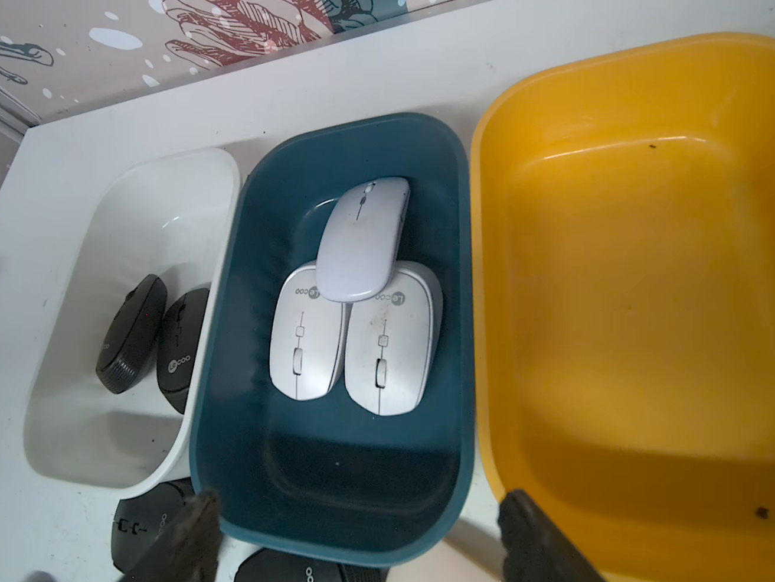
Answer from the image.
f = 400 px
If you removed whichever of the black mouse at (145,513) or the white mouse at (392,326) is further left in the image, which would remain?
The white mouse.
If you stood behind the lens, would the white mouse at (392,326) be on your right compared to the black mouse at (145,513)?
Yes.
If y grows downward from the top of the photo, does the white mouse at (392,326) have a smaller y than the black mouse at (145,513)?
Yes.
